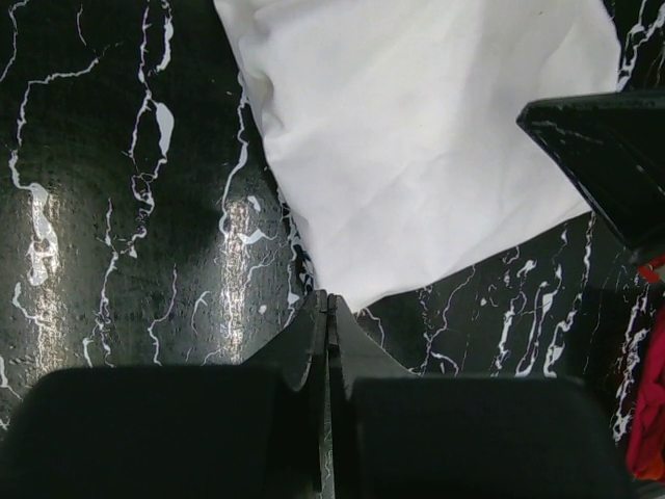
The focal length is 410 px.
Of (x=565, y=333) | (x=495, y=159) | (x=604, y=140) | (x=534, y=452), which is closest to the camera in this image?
(x=534, y=452)

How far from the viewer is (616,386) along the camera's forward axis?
45.5 cm

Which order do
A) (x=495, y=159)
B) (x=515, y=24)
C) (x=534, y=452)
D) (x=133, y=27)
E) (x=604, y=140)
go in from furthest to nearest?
(x=495, y=159)
(x=515, y=24)
(x=133, y=27)
(x=604, y=140)
(x=534, y=452)

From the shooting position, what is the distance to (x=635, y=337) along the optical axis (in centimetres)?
44.8

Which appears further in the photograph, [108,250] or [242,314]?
[242,314]

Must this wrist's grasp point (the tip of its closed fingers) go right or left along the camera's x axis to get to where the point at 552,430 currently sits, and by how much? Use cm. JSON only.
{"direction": "right", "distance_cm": 1.9}

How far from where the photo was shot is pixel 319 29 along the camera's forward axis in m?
0.194

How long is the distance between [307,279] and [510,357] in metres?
0.221

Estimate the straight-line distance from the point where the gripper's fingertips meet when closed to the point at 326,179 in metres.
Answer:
0.102

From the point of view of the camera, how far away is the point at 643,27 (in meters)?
0.347

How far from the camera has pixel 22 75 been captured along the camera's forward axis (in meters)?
0.187

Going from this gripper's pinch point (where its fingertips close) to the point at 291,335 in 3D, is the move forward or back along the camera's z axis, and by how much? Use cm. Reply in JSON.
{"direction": "back", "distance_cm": 4.8}

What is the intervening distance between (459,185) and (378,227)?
5.9cm

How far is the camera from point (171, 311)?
9.39 inches

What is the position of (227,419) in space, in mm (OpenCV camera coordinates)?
(-9, 13, 32)

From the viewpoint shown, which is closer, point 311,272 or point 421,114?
point 421,114

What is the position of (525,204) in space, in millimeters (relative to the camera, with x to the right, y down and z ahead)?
(133, -34, 281)

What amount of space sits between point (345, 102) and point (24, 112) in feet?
0.512

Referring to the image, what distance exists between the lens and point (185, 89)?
21.6 centimetres

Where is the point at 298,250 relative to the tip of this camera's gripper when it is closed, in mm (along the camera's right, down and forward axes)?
(-21, -21, 113)

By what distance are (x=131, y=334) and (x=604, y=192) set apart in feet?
0.843

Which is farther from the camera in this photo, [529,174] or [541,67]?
[529,174]

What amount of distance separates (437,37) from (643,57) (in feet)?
0.878

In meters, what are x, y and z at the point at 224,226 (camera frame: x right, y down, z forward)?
(-0.065, -0.016, 0.240)

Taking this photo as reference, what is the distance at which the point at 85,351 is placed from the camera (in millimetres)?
224

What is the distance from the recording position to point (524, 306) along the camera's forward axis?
0.362 meters

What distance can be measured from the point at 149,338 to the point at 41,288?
0.200 feet
